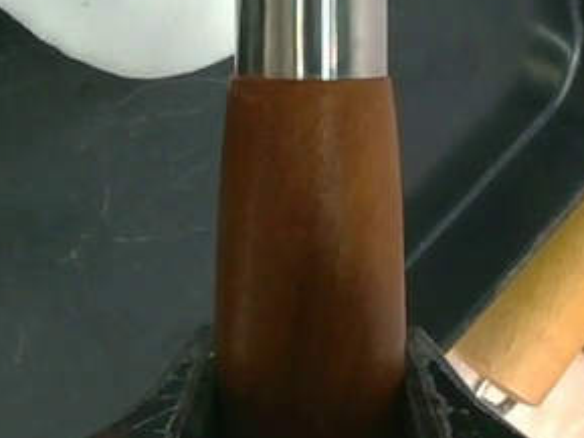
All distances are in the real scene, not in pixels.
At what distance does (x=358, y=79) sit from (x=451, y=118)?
0.149 m

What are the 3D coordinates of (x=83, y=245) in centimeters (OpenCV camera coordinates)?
(-4.5, 0.6, 19.4)

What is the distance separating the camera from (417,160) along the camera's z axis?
25.6 centimetres

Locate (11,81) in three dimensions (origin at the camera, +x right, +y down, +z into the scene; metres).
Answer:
(-0.052, -0.026, 0.165)

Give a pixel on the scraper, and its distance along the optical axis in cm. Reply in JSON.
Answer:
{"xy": [308, 210], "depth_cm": 11.0}

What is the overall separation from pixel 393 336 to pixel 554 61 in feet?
0.619

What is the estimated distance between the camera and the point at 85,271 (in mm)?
197

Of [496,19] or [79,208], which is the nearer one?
[79,208]

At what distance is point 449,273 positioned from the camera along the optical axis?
270mm

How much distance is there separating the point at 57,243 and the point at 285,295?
0.092m

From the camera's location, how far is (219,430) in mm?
109

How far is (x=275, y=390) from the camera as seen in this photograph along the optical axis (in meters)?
0.112

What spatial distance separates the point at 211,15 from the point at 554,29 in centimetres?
13.9

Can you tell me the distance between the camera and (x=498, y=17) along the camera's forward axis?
0.813ft

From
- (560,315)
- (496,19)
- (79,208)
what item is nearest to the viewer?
(79,208)

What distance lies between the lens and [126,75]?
170 millimetres

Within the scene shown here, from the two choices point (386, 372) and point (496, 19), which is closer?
point (386, 372)

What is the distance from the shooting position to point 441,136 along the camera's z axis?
258mm
